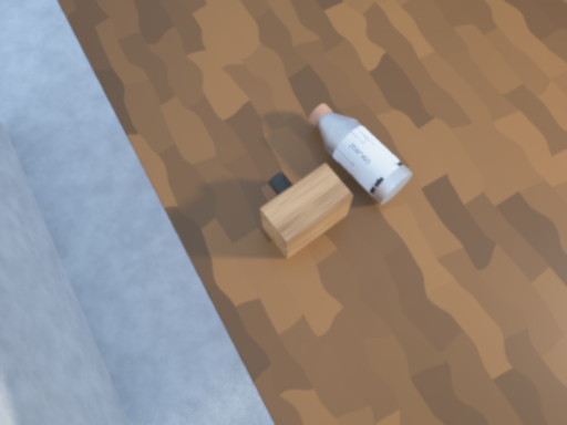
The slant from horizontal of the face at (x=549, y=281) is 0 deg.
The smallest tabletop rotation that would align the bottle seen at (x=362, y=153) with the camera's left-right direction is 49 deg.
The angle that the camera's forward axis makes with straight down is 20 deg.
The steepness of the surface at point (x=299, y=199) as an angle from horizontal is 0 deg.
